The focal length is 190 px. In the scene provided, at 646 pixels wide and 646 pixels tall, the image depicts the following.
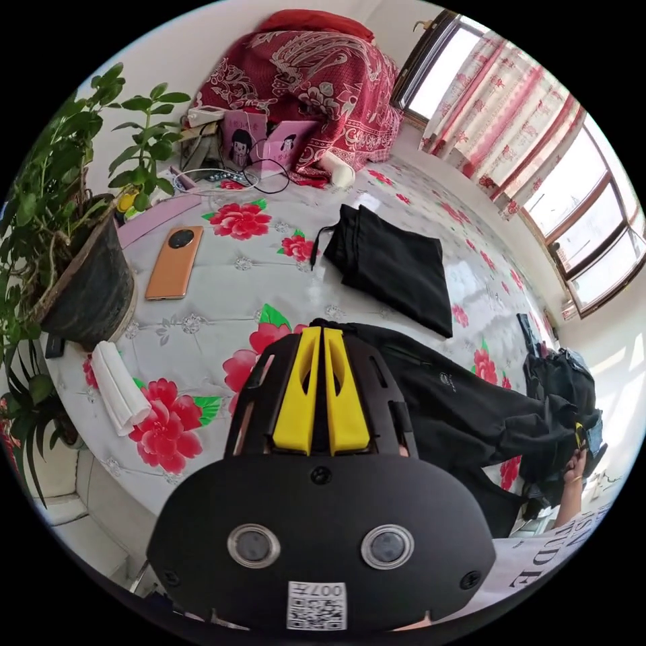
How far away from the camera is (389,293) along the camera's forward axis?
0.382 metres

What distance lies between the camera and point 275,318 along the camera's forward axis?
33.5 centimetres

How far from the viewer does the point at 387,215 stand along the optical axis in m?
0.646

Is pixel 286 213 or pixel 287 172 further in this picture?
pixel 287 172

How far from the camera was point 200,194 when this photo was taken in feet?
1.134

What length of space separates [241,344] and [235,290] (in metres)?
0.109

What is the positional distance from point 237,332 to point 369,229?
1.352 feet

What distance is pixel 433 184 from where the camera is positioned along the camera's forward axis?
119.6 cm

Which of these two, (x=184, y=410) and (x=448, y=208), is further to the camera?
(x=448, y=208)

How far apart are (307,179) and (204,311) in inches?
23.98

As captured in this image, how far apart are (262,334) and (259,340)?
12 millimetres

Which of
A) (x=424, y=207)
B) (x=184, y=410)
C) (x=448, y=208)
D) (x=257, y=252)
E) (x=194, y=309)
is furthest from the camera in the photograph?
(x=448, y=208)

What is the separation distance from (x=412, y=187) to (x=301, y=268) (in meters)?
1.136

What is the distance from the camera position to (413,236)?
1.750 feet

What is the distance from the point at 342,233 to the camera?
42.6 cm

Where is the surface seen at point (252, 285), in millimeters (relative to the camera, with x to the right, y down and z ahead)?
(-141, -84, 347)

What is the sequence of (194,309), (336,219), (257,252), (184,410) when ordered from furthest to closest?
(336,219) → (257,252) → (194,309) → (184,410)

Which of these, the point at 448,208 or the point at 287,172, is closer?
the point at 287,172

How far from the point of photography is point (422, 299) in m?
0.432

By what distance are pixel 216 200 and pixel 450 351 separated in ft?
2.569

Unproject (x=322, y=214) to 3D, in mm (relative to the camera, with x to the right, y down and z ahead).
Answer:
(-8, -336, 500)

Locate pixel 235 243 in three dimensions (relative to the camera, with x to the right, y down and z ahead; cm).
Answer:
(-20.1, -19.1, 37.3)

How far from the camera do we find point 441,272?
0.526m
